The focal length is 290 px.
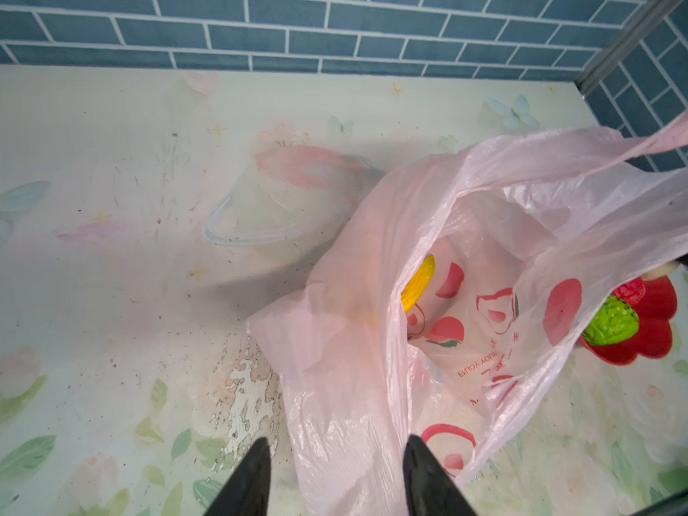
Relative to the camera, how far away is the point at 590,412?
1.305 ft

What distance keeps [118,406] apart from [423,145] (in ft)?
1.834

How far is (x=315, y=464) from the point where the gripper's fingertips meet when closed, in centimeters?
15.9

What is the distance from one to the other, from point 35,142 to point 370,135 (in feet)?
1.565

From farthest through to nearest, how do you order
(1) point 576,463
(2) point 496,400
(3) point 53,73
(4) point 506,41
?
(4) point 506,41 > (3) point 53,73 > (1) point 576,463 > (2) point 496,400

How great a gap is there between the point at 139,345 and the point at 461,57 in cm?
73.7

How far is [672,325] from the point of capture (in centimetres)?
49.2

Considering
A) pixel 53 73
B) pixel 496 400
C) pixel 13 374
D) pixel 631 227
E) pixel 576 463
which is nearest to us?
pixel 631 227

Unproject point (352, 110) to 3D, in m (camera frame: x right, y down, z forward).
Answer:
(0.013, -0.240, 0.532)

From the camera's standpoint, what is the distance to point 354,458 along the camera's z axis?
21.8 centimetres

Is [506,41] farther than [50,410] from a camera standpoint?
Yes

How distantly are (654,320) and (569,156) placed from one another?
393mm

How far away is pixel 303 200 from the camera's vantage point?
436 mm

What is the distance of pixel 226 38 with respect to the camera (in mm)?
496

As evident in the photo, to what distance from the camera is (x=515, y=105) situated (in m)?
0.641

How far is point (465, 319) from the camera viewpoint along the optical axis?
0.361m

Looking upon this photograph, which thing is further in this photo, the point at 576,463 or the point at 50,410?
the point at 576,463

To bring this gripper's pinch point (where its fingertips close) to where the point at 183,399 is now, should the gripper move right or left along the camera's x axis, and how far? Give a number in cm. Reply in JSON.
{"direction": "left", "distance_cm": 17.2}

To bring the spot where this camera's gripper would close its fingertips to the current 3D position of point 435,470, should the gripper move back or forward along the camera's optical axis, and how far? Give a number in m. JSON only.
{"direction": "back", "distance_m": 0.017}

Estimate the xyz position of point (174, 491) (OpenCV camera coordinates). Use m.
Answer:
(-0.170, 0.219, 0.267)

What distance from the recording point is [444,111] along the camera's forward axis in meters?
0.584

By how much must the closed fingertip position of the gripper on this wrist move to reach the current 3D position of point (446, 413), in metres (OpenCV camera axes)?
(0.099, 0.078, 0.173)

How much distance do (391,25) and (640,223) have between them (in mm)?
498

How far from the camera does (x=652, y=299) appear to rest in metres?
0.451

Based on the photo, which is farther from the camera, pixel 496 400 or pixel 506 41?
pixel 506 41

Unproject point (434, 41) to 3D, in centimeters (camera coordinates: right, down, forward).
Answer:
(16.9, -38.0, 58.8)

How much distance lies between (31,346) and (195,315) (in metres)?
0.163
